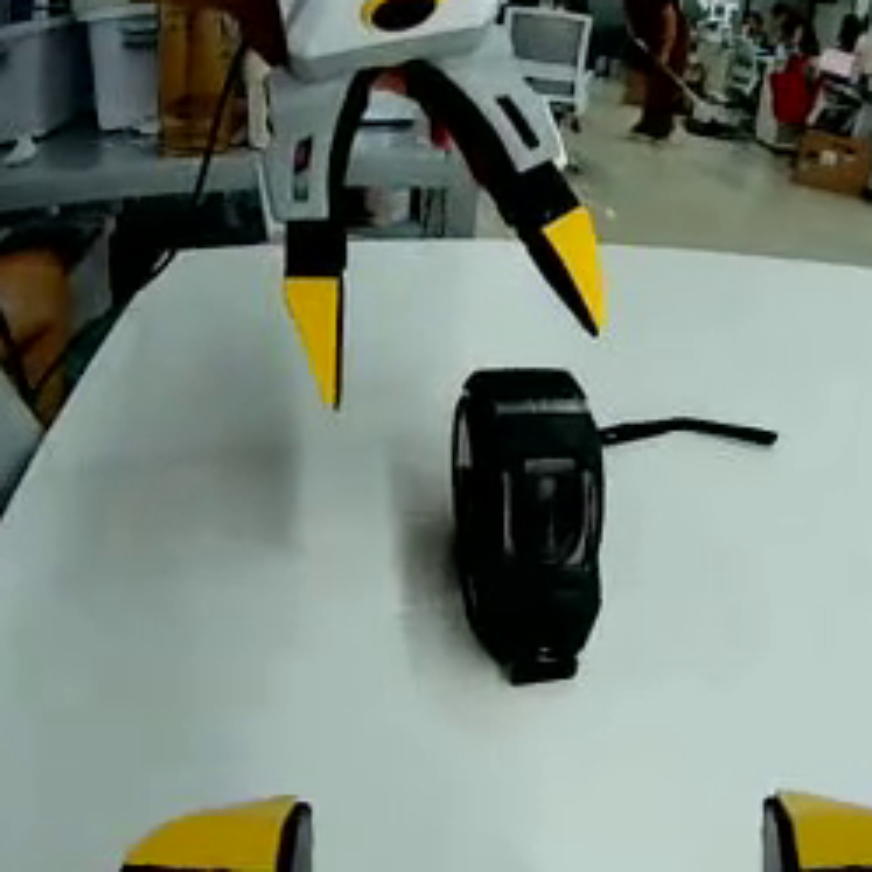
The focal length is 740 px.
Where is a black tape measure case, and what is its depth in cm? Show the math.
Position in the image: (527, 439)
Endpoints: (528, 369), (528, 681)
Size in the image = 681 − 369 = 312 px
Physical size ≈ 10.6 cm
Depth = focal length × physical size ÷ size in the image = 740 × 10.6 ÷ 312 = 25.1 cm
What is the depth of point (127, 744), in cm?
20.0
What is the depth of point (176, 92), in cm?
88.0
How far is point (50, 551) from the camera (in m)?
0.262
